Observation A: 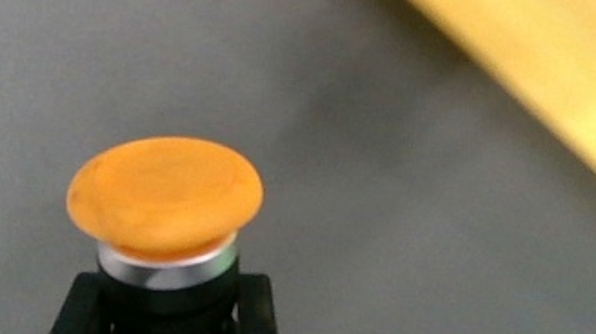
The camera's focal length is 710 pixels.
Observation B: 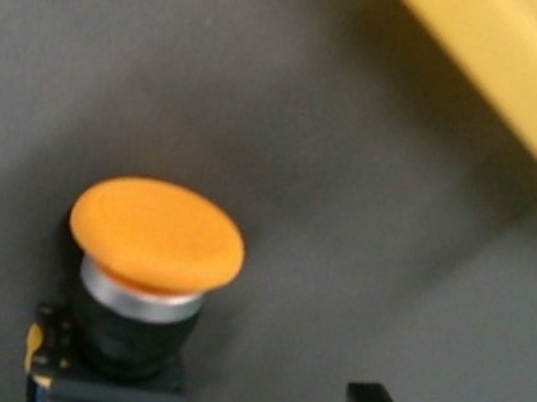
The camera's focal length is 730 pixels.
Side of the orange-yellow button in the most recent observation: left.
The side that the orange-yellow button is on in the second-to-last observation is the left.
